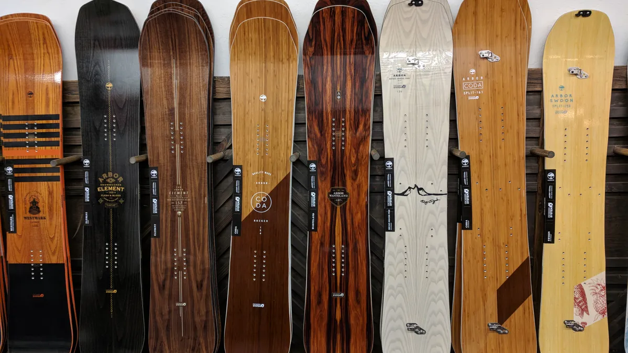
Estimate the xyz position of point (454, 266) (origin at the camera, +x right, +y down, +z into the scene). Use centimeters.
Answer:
(79, 51, 182)

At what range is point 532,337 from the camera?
5.30 feet

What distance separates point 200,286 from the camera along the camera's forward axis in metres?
1.72

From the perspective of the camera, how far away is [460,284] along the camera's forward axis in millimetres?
1699

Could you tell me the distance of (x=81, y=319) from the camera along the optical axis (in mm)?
1733

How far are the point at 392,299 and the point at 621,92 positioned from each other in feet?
5.40

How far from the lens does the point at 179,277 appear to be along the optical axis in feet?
5.70

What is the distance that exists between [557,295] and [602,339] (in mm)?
299

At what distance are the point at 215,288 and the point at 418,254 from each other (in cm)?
109

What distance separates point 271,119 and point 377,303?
1197mm

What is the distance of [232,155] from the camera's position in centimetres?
178

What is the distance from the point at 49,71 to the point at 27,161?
20.3 inches

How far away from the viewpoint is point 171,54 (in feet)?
5.80

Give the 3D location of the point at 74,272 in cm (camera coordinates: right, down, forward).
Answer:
(-143, 57, 192)

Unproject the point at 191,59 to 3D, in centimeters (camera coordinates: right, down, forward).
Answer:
(-67, -64, 176)

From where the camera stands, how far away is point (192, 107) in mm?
1738

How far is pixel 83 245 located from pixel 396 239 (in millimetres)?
1667

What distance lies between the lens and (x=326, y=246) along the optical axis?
5.56 ft
